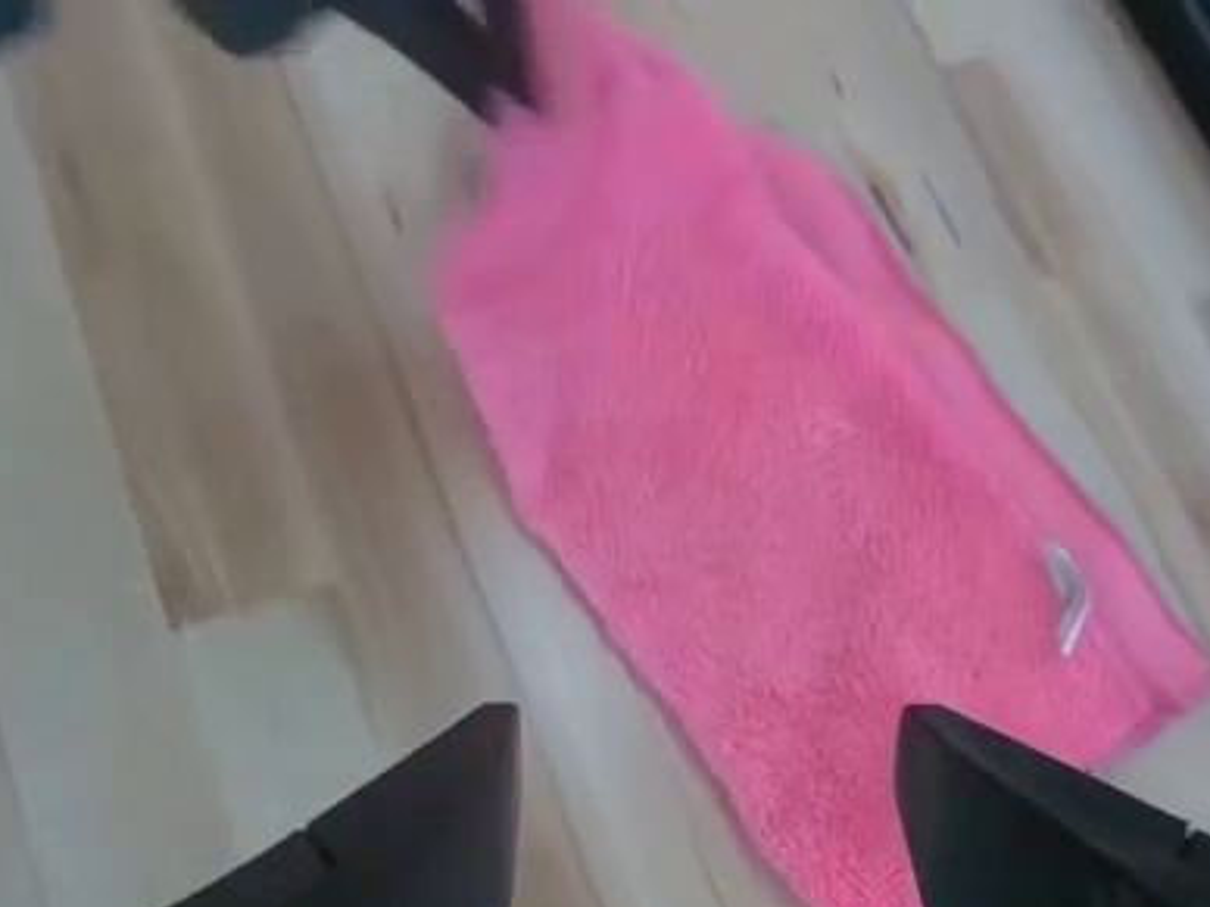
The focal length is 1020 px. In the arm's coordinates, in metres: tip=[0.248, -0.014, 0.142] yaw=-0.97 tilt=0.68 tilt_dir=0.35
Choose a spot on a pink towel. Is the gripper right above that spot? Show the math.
Pink towel: at (809, 515)
Spot straight below the gripper: (535, 817)
Offset right in the image ≈ 0.080 m
Offset up in the image ≈ 0.090 m
Image right, in the arm's axes = (cos(yaw), sin(yaw)) = (cos(-0.97), sin(-0.97)) = (0.565, -0.825)
Image up, in the arm's axes = (-sin(yaw), cos(yaw)) = (0.825, 0.565)
Move = offset right · image right + offset up · image up = 0.080 · (0.565, -0.825) + 0.090 · (0.825, 0.565) = (0.119, -0.015) m
Goal = tip + move = (0.248, -0.014) + (0.119, -0.015) = (0.367, -0.029) m
Distance to move = √(0.119² + (-0.015)²) = 0.120 m
Lined up (within 0.02 m)? 0.120 ≥ 0.02, so no
